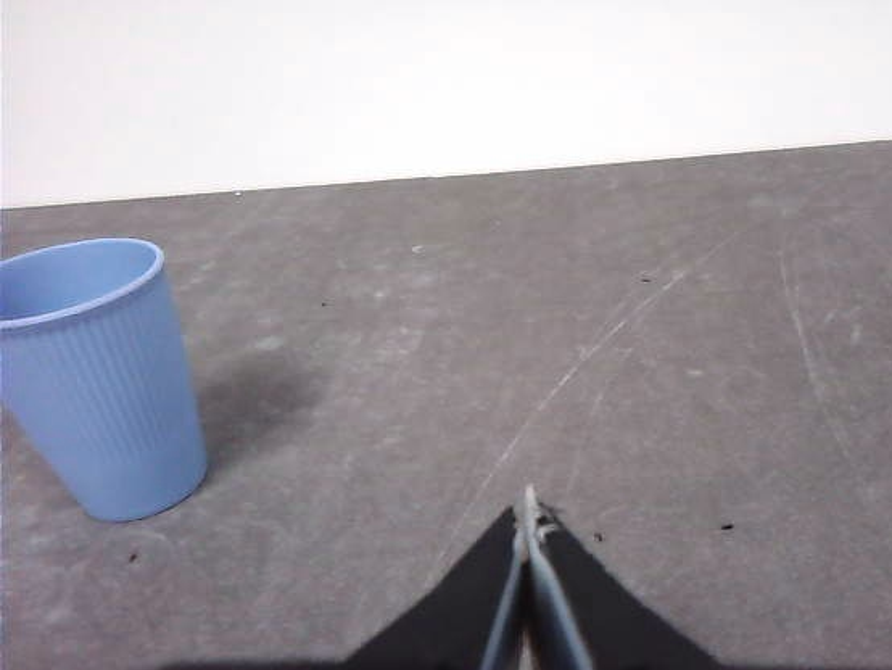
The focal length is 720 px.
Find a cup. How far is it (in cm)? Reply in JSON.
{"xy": [94, 369], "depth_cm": 27.9}
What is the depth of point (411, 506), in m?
0.317
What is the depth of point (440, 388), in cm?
39.5
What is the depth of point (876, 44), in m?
0.662
